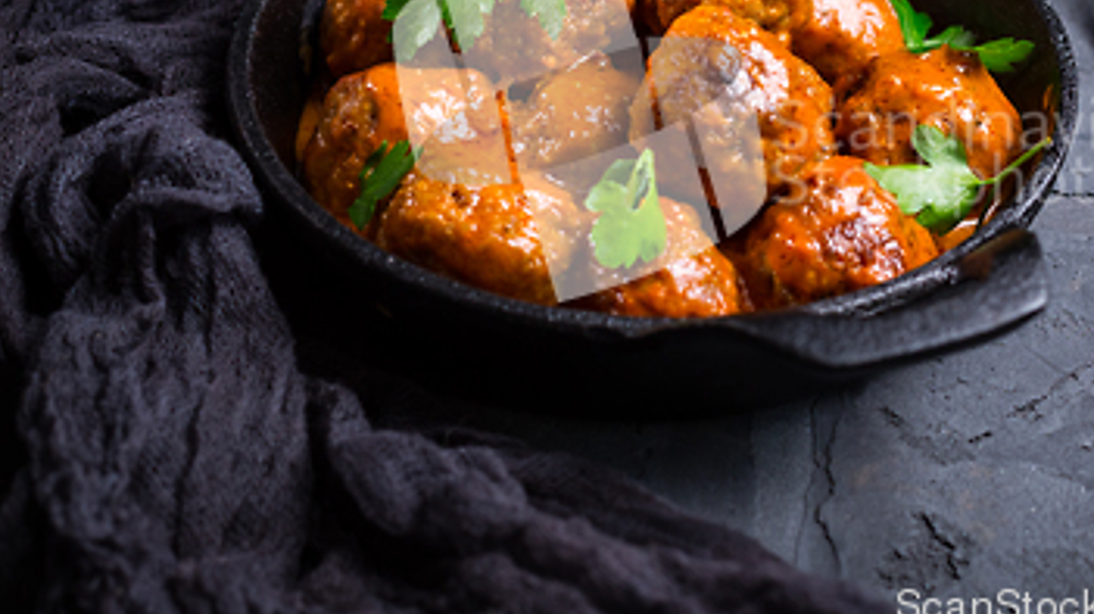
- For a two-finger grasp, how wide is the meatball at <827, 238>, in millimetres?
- 37 millimetres.
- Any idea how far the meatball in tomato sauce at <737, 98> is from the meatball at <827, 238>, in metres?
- 0.035 metres.
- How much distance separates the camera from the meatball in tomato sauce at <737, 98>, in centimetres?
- 37.0 centimetres.
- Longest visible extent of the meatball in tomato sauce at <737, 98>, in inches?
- 1.6 inches.
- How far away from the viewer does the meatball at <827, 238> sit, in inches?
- 14.2 inches.
